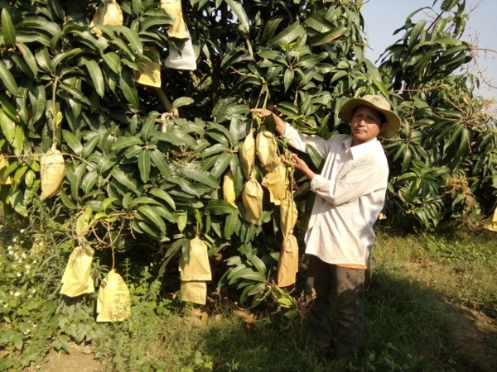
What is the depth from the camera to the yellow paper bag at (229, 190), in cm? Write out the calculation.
Edge pixels: (230, 170), (234, 205)
True size across the line of sight ~ 17.6 cm
Size in pixels = sqrt((234 - 230)**2 + (205 - 170)**2) = 35 px
Focal length ~ 440 px
Depth = focal length * true size / size in pixels = 440 * 17.6 / 35 = 221.3 cm
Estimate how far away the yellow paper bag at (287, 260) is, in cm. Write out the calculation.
Edge pixels: (291, 233), (286, 286)
True size across the line of sight ~ 28.3 cm
Size in pixels = sqrt((291 - 286)**2 + (286 - 233)**2) = 53 px
Depth = focal length * true size / size in pixels = 440 * 28.3 / 53 = 234.9 cm
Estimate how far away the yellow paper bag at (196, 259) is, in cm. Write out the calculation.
Edge pixels: (196, 236), (196, 281)
True size across the line of sight ~ 23.1 cm
Size in pixels = 281 - 236 = 45 px
Depth = focal length * true size / size in pixels = 440 * 23.1 / 45 = 225.9 cm
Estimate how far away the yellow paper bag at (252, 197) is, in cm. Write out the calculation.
Edge pixels: (253, 176), (250, 222)
True size across the line of sight ~ 22.5 cm
Size in pixels = sqrt((253 - 250)**2 + (222 - 176)**2) = 46 px
Depth = focal length * true size / size in pixels = 440 * 22.5 / 46 = 215.2 cm
